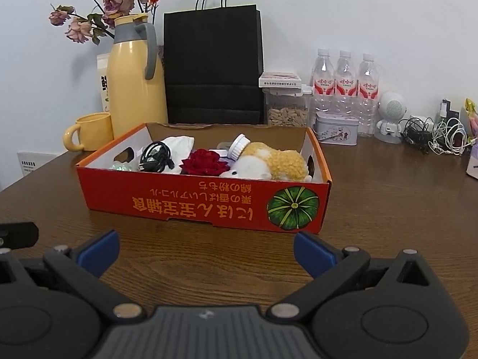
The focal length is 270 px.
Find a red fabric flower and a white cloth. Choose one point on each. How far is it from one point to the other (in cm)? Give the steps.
Red fabric flower: pixel (204, 163), depth: about 35.1 cm
White cloth: pixel (180, 145), depth: about 42.9 cm
Gap across the image: about 5.0 cm
Depth gap = 42.9 - 35.1 = 7.8 cm
Total distance = sqrt(gap across the image^2 + depth gap^2) = sqrt(5.0^2 + 7.8^2) = 9.3 cm
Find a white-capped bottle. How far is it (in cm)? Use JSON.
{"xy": [238, 146], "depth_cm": 38.3}
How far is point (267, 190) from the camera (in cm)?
28.7
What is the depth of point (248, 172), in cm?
33.0
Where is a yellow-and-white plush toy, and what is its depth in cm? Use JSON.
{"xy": [274, 163], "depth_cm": 35.9}
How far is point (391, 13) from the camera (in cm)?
51.8
